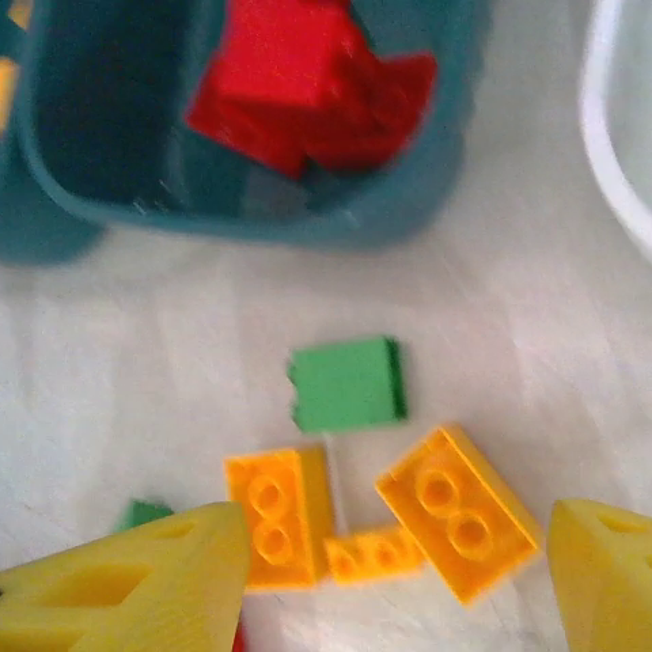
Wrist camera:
Prompt: If the yellow brick @ column 473, row 530 slid sideways at a constant speed, which way, left or right, would get it out of the photo sooner?
1) right
2) left
Response: 1

Prompt: If you cut out the yellow brick @ column 473, row 530 and the small green brick @ column 347, row 381 and pasted them in a row reversing their left-to-right order, which would be leftmost, the small green brick @ column 347, row 381 or the yellow brick @ column 473, row 530?
1) the yellow brick
2) the small green brick
Response: 1

Prompt: After mirroring the image left-to-right, which would appear higher, the yellow brick @ column 473, row 530 or the small green brick @ column 347, row 381?
1) the small green brick
2) the yellow brick
Response: 1

